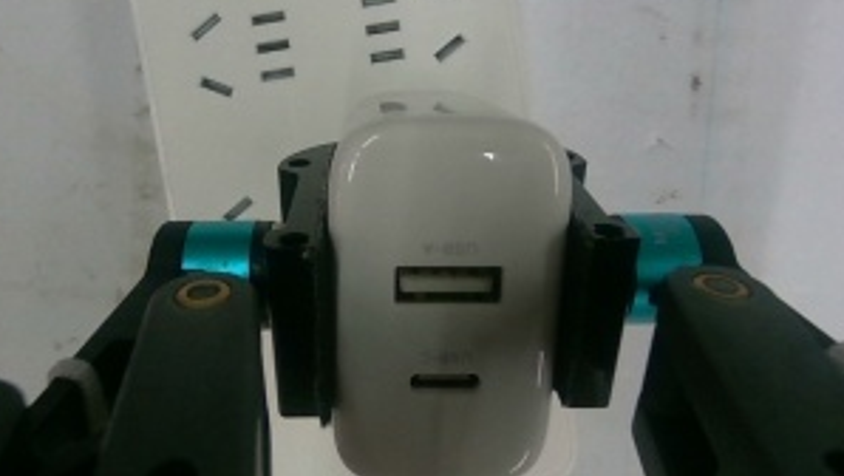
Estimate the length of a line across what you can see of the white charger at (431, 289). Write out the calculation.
True size ≈ 3.2 cm
Endpoints: (338, 289), (559, 289)
Apparent size = 559 - 338 = 221 px
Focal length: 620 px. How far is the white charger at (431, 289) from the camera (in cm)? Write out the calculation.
Depth = focal length · true size / apparent size = 620 · 3.2 / 221 = 9.0 cm
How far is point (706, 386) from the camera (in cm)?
6.4
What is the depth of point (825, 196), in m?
0.171
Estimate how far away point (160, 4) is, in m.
0.139
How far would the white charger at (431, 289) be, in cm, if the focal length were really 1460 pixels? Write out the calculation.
Depth = focal length · true size / apparent size = 1460 · 3.2 / 221 = 21.1 cm
